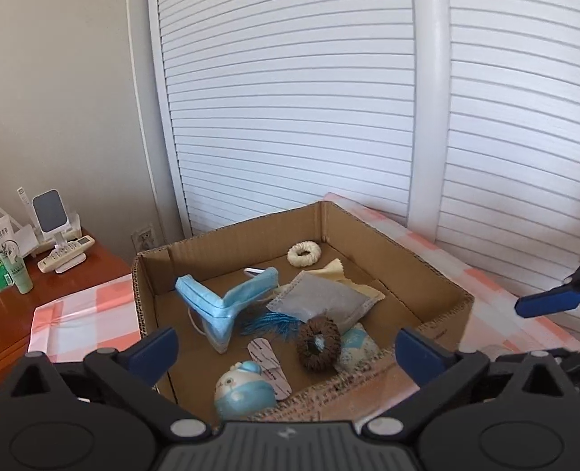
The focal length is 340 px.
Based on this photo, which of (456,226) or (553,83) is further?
(456,226)

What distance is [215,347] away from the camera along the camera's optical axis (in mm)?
284

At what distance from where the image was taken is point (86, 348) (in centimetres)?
31.1

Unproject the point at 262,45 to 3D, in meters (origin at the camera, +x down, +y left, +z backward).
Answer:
(-0.370, 0.053, -0.577)

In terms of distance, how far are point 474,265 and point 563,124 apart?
9.99 inches

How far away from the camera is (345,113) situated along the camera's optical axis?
539 mm

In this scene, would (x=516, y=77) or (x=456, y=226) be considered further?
(x=456, y=226)

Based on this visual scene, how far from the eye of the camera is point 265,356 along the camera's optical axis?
0.28 metres

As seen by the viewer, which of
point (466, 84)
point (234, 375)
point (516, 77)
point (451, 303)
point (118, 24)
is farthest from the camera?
point (118, 24)

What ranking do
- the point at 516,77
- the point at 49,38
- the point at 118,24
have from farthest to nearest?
the point at 118,24 > the point at 49,38 > the point at 516,77

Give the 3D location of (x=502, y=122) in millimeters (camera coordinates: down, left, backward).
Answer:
(-148, -273, -351)

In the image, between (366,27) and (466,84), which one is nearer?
(466,84)

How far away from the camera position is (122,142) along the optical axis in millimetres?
846

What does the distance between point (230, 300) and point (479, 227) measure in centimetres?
36.6

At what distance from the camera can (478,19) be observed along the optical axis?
307 mm

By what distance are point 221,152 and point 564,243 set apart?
0.73 meters

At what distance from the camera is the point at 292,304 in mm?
309

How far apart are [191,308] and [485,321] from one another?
31.0 centimetres

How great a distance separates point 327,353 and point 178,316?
173mm

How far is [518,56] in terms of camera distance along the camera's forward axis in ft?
0.98

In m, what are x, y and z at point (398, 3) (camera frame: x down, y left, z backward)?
(-0.341, -0.159, -0.387)

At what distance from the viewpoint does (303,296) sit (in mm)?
316

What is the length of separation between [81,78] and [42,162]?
24.0 cm
